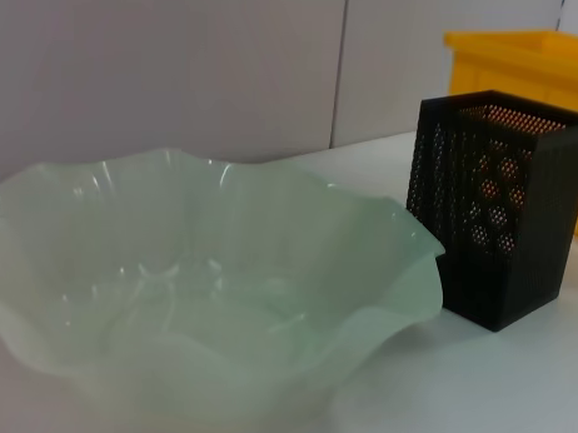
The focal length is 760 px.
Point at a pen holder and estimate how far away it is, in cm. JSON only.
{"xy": [499, 159], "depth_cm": 37.9}
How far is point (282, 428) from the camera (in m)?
0.31
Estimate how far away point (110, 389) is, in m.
0.28
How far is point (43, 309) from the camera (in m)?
0.36
